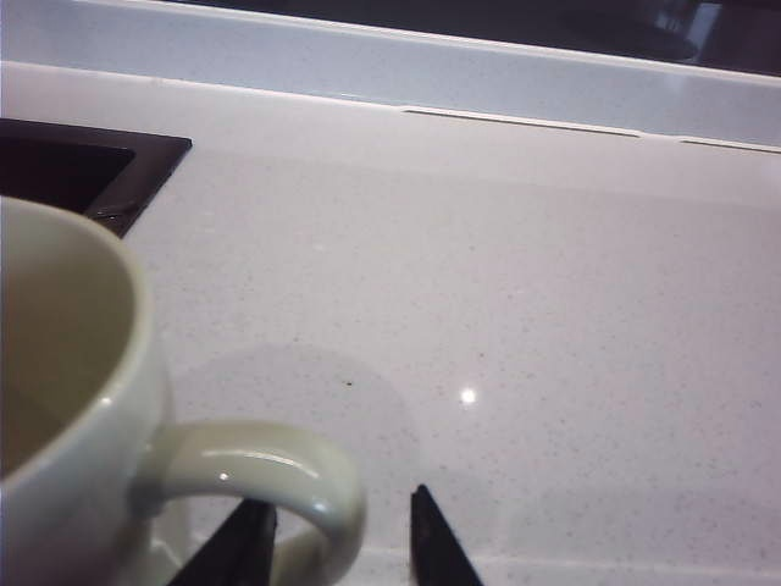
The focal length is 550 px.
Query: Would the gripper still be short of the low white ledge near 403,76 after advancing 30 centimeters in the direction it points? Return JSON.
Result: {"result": true}
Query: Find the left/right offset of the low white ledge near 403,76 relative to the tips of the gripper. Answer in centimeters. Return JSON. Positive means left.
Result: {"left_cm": -0.5}
